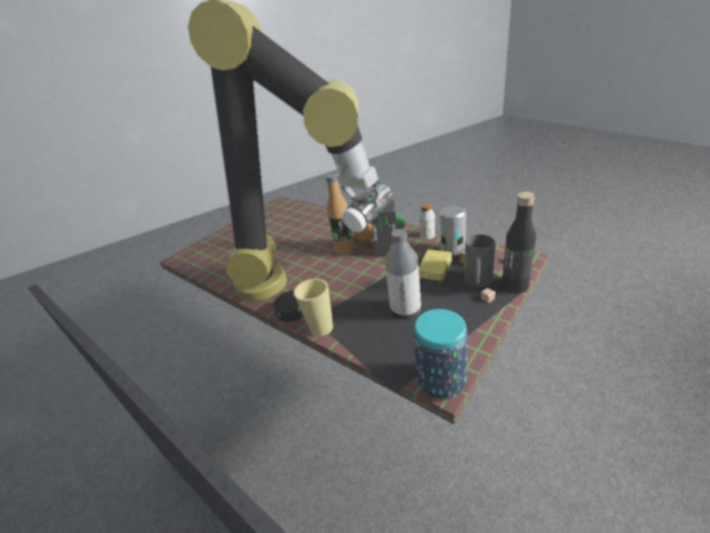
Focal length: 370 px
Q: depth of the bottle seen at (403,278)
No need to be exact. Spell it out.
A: seventy-six centimetres
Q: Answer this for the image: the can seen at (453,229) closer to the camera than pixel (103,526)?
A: yes
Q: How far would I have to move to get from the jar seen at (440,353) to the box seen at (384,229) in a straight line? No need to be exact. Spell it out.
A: forty-nine centimetres
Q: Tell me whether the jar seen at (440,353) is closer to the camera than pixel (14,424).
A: yes
